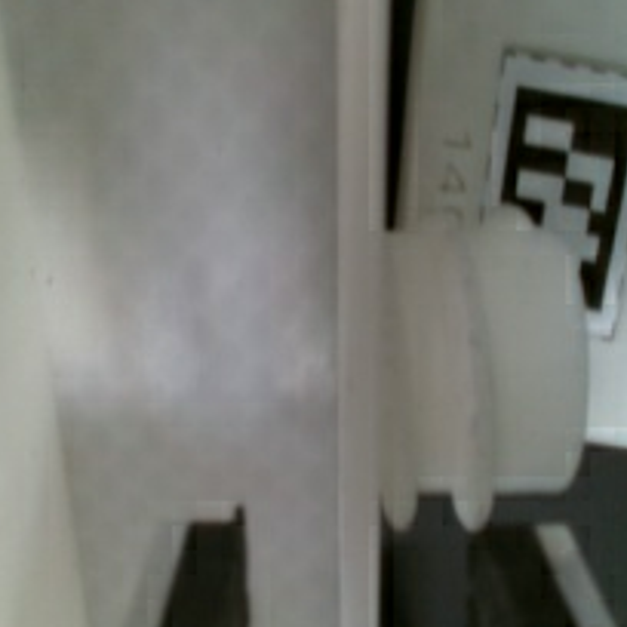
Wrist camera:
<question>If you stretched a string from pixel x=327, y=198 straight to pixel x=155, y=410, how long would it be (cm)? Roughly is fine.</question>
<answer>4 cm.</answer>
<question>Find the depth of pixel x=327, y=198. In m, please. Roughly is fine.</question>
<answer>0.09 m.</answer>
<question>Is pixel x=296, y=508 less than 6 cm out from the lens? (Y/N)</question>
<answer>N.</answer>
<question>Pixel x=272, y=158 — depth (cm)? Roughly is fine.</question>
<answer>9 cm.</answer>
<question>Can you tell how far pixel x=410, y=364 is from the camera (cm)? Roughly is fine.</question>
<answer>6 cm.</answer>
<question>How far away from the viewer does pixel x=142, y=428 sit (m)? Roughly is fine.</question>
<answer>0.10 m.</answer>
